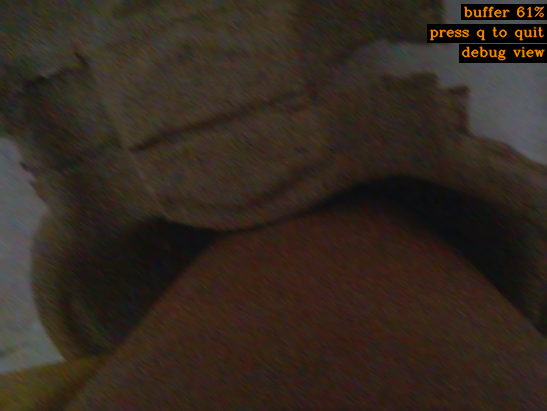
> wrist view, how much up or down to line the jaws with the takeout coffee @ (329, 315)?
Move 1.3 in up.
